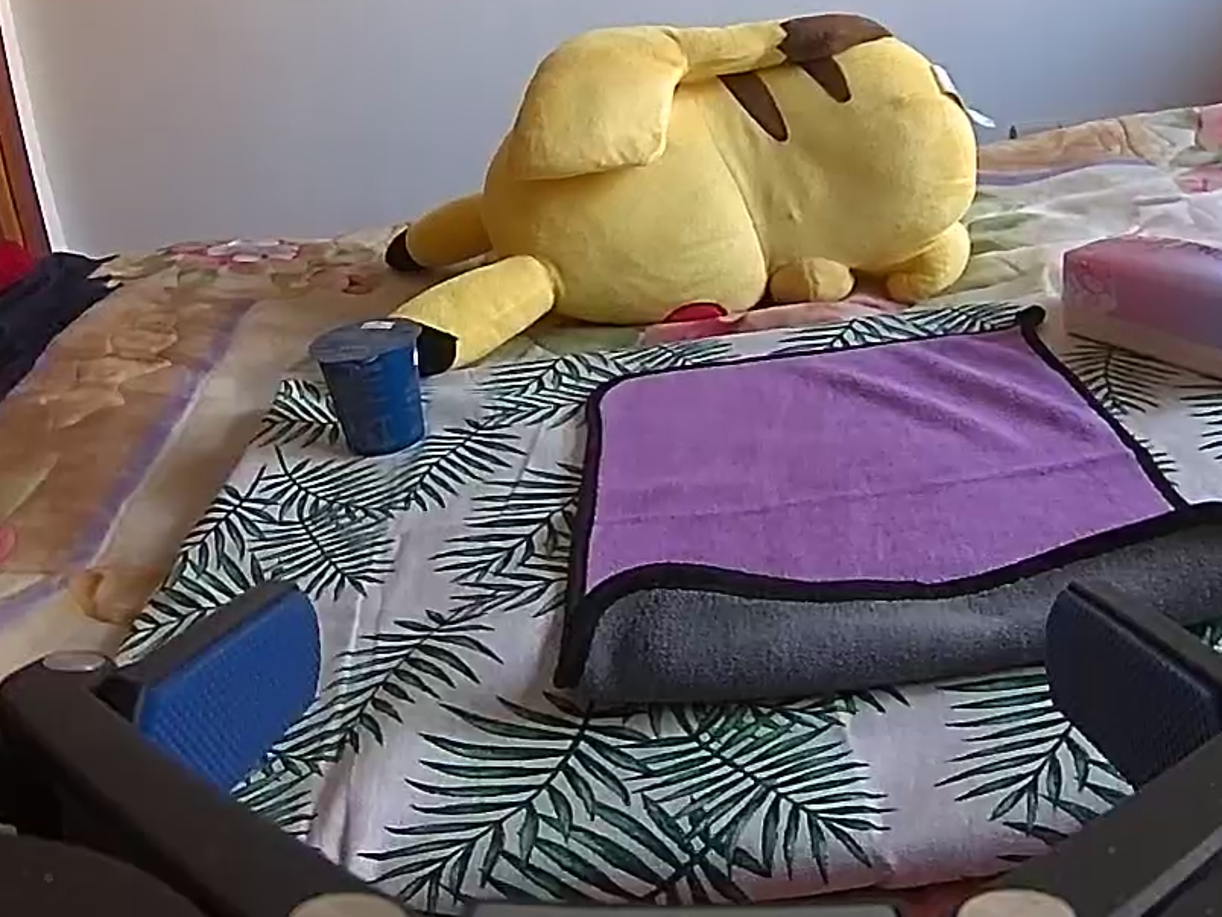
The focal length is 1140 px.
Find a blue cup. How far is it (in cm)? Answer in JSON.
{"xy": [370, 390], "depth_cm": 63.5}
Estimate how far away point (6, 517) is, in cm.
59.6
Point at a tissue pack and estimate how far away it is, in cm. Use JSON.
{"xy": [1198, 310], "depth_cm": 61.8}
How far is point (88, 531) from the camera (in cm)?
59.9
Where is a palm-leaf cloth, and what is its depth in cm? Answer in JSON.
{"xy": [435, 584], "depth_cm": 51.3}
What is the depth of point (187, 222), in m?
1.89
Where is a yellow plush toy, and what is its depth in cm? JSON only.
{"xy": [727, 189], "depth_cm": 84.0}
